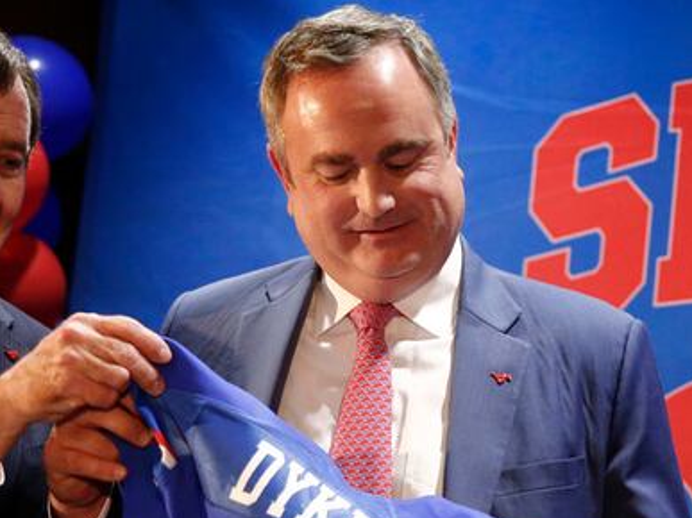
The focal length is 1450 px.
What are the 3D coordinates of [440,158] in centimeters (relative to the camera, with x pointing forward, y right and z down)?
(222, 14, -15)

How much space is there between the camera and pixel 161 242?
4.42m

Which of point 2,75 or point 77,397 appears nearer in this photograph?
point 77,397

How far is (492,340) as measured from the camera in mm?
2179

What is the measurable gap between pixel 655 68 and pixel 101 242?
1833 millimetres

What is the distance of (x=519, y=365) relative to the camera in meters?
2.15

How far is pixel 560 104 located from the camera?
12.4 feet

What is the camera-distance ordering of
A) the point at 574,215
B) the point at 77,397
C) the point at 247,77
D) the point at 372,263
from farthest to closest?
the point at 247,77, the point at 574,215, the point at 372,263, the point at 77,397

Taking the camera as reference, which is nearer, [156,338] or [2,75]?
[156,338]

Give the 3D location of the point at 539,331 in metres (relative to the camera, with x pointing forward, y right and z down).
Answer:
(2.21, 0.30, 0.11)

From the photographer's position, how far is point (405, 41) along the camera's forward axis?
7.41 ft

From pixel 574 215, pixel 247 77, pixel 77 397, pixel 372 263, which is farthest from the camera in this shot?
pixel 247 77

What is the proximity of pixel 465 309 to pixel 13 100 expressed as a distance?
0.80m

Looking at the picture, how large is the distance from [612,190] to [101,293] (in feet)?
5.56

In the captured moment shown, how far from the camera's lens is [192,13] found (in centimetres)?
454

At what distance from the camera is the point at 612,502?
81.4 inches

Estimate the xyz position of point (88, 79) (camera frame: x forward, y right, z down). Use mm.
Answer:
(4737, -820, -571)

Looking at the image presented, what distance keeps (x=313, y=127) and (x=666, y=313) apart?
1569 mm

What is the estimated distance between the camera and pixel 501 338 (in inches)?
85.8

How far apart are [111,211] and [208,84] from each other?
0.50 meters

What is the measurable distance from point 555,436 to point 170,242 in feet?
8.13

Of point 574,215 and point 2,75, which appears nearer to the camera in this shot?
point 2,75

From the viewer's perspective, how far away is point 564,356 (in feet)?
7.16
